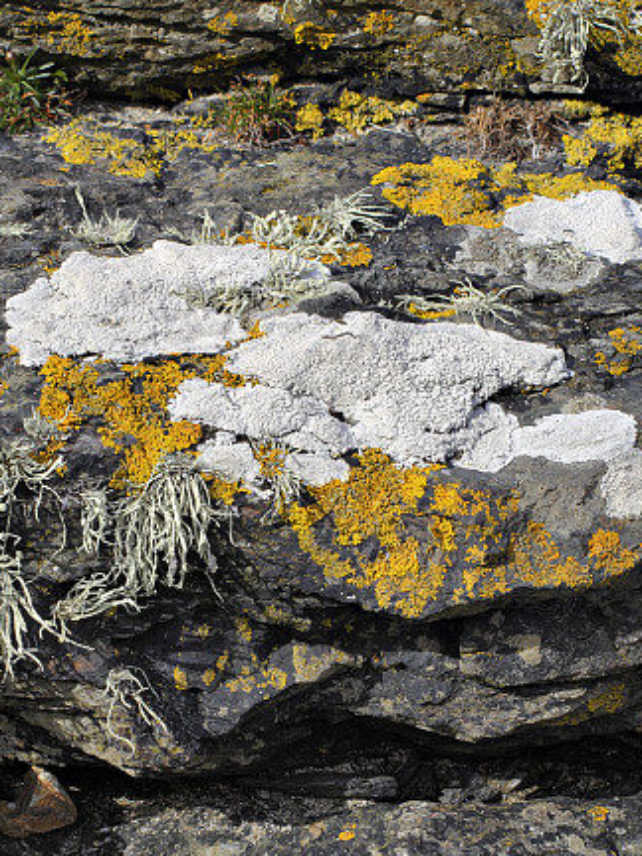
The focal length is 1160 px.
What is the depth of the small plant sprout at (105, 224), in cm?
505.9
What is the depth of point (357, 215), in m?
5.23
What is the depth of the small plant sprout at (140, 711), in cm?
429.7
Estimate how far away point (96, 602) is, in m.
4.20
